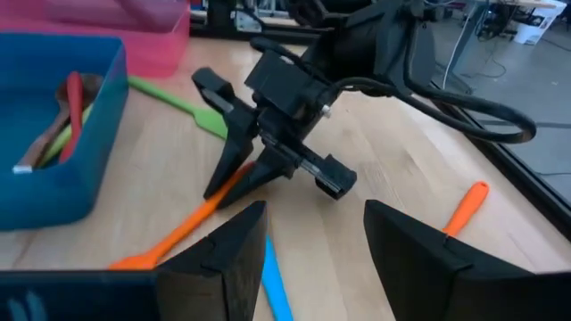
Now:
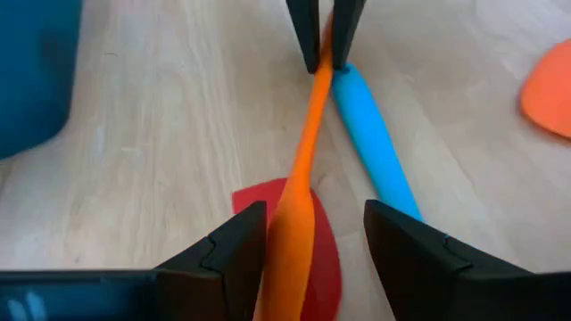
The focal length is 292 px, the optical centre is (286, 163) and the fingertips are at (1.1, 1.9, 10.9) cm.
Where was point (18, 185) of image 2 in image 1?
[40, 248]
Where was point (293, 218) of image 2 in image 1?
out of view
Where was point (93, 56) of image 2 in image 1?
[120, 164]
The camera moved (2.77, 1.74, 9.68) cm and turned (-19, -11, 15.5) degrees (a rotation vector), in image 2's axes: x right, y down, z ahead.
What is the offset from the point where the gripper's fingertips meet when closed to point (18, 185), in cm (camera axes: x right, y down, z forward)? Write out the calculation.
In image 1: (40, 248)
Lens distortion: small
Corrected for the turn = (40, 248) rotated by (19, 11, -15.5) degrees = (148, 190)
Parallax in x = 148 - 18 = 130 px
Pixels from centre = 148 - 286 = -138 px
Depth = (focal length * move right - pixels from centre * move ahead) / parallax = (292 * 2.77 - (-138) * 9.68) / 130 = (808.84 - (-1335.84)) / 130 = 2144.68 / 130 = 16.5 cm
Right of the camera: about -15.4 cm
Down from the camera: about 1.2 cm
From the fingertips = (right, down, depth) - fingertips = (-15.4, 1.2, 16.5) - (1.1, 1.9, 10.9) = (-16.5, -0.7, 5.6) cm
Would the fingertips close on that exact spot? no
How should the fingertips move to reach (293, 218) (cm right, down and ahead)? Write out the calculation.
In image 1: out of view, so can't triangulate
Depth: about 10.4 cm
Right of the camera = (x - centre x) * depth / focal length = (293 - 286) * 10.4 / 292 = 0.2 cm
Down from the camera = (y - centre y) * depth / focal length = (218 - 163) * 10.4 / 292 = 2.0 cm
From the fingertips = (right, down, depth) - fingertips = (0.2, 2.0, 10.4) - (1.1, 1.9, 10.9) = (-0.9, 0.1, -0.5) cm
Would the fingertips close on that exact spot? yes
